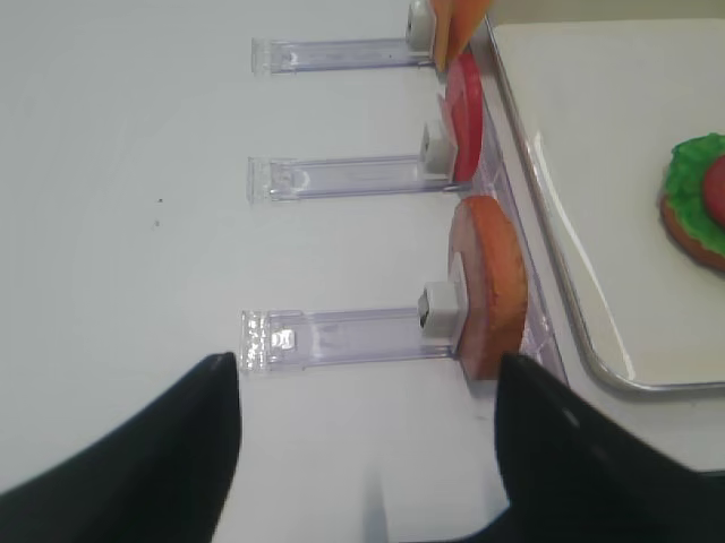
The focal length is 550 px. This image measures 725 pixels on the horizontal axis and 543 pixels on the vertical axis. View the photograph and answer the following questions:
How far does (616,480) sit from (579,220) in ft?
1.104

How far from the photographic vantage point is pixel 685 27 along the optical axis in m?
0.490

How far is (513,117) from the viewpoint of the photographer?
43.3 centimetres

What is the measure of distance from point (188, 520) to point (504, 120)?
0.396m

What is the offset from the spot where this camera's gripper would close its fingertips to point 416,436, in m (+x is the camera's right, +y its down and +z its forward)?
(0.027, 0.075, 0.181)

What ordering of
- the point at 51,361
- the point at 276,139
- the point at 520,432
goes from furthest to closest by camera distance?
the point at 276,139 > the point at 51,361 > the point at 520,432

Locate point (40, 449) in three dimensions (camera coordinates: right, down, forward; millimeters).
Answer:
(-172, 108, 297)

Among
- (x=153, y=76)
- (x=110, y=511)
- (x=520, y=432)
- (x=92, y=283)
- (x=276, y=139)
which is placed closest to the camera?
(x=110, y=511)

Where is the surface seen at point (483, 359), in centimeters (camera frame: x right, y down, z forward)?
(5.7, 5.4, 26.6)

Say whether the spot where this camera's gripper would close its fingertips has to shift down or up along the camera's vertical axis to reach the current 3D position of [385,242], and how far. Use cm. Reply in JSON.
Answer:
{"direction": "up", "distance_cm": 3.0}

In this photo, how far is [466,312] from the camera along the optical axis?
28.4 cm

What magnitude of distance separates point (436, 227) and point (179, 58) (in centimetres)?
27.4

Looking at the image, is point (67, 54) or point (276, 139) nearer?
point (276, 139)

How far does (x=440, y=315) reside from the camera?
0.984ft

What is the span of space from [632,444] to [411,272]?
0.914 feet

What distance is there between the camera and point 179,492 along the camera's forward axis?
3.39 inches

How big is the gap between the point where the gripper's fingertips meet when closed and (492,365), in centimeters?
16.2

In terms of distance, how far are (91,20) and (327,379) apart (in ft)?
1.341

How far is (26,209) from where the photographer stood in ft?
1.272

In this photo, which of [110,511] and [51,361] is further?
[51,361]

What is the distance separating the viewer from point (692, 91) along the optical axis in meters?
0.447

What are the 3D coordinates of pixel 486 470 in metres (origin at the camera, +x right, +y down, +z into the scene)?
(0.064, 0.118, 0.293)

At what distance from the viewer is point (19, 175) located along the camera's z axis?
40.5 centimetres

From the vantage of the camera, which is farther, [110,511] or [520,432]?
[520,432]

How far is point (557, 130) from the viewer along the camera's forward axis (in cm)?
42.9

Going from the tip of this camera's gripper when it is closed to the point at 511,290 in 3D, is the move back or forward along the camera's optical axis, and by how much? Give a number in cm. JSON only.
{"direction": "forward", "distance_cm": 12.6}

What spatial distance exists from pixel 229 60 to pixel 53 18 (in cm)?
18.0
